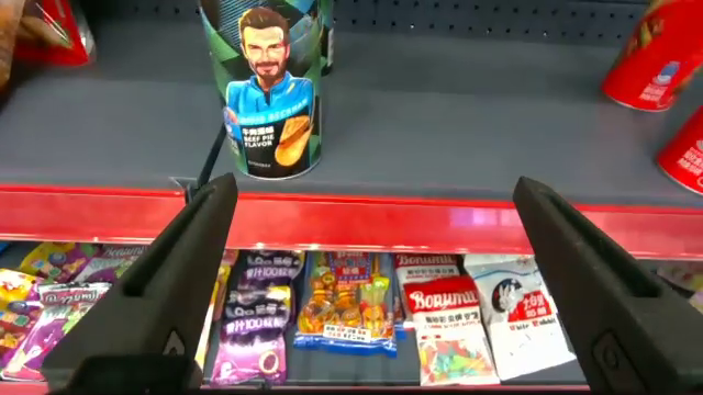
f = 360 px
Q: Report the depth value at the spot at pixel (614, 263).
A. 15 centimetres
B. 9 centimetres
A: B
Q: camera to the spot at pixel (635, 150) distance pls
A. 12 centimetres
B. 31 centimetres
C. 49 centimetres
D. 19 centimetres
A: B
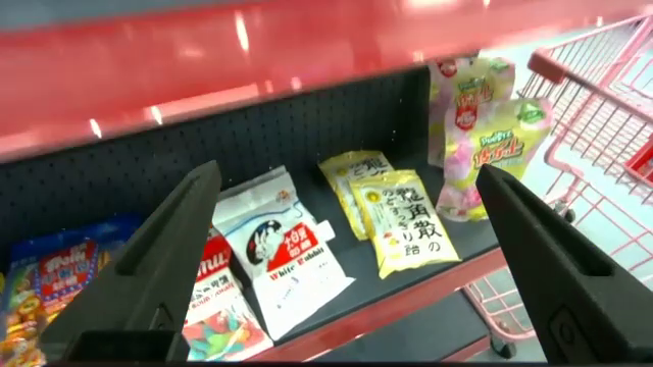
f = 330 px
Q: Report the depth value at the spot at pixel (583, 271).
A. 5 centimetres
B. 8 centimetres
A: B
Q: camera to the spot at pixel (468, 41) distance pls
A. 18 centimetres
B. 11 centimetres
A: A
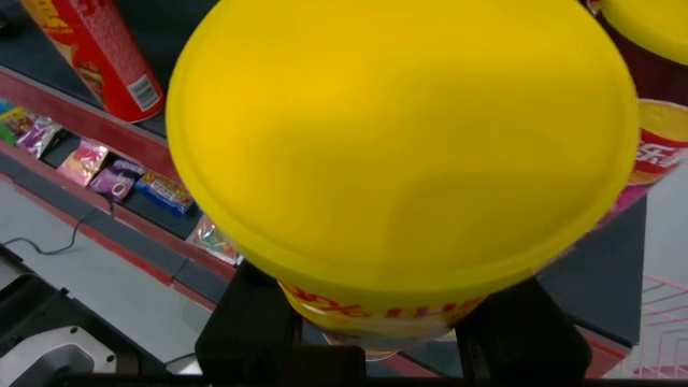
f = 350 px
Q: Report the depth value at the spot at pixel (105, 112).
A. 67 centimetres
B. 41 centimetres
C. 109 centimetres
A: B
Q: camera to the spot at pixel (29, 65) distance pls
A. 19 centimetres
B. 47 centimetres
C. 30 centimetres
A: B
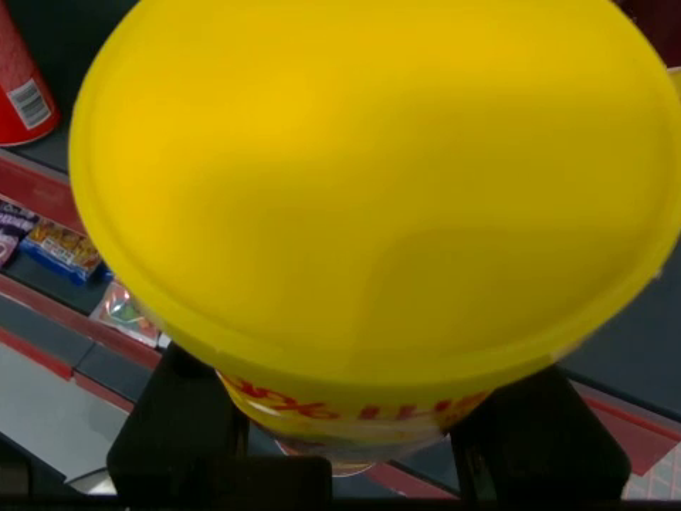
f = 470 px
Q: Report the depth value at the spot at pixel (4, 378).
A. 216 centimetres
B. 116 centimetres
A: B
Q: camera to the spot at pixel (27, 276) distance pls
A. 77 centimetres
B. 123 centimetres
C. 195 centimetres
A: A
